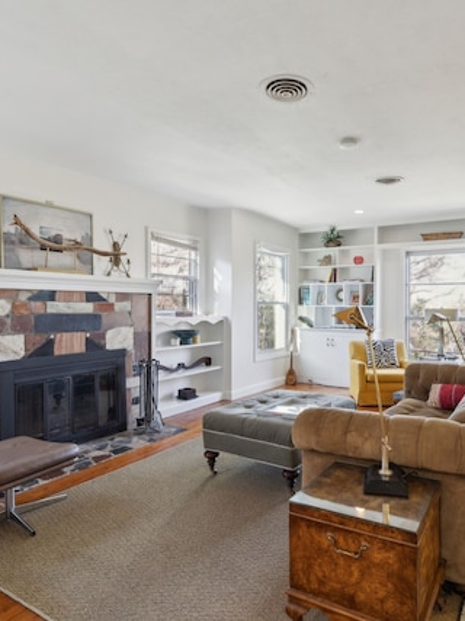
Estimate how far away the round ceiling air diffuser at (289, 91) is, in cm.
254.5
